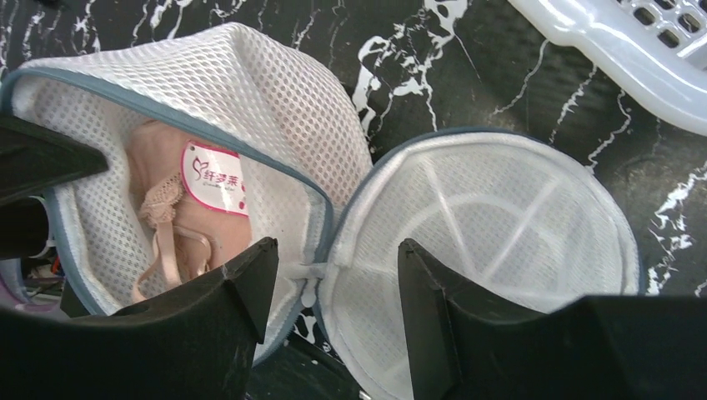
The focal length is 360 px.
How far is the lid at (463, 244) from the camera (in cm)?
18.2
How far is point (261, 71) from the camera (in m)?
0.175
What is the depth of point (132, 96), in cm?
13.6
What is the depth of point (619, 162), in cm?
18.5
